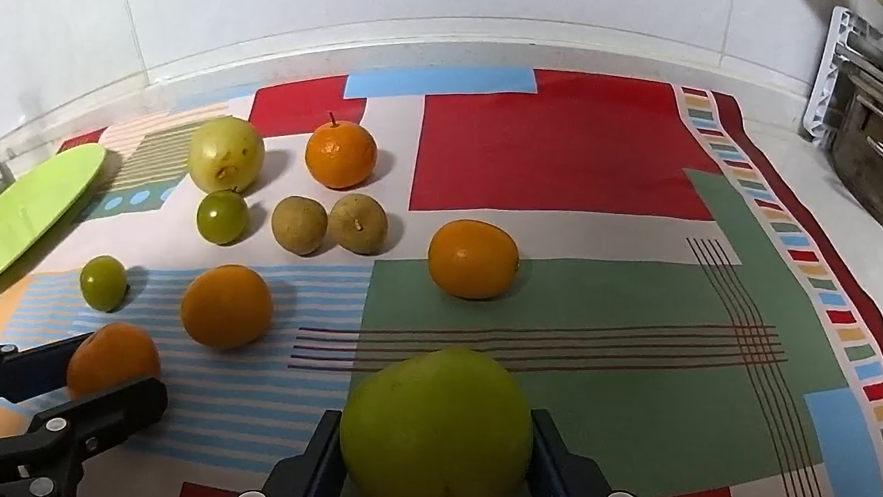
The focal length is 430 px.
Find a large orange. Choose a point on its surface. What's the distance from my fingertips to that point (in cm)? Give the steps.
Where the fingertips would meet: pixel (438, 422), depth ~ 12.9 cm
Large orange: pixel (473, 256), depth ~ 15.9 cm
Forward = object depth - fingertip depth = 15.9 - 12.9 = 3.0 cm
Right of the fingertips ~ 1.3 cm
Down from the fingertips ~ -5.4 cm
Distance = sqrt(forward**2 + right**2 + down**2) = sqrt(3.0**2 + 1.3**2 + (-5.4)**2) = 6.3 cm
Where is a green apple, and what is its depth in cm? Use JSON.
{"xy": [434, 433], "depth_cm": 8.8}
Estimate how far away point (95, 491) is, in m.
0.116
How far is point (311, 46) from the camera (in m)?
0.329
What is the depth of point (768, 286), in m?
0.174
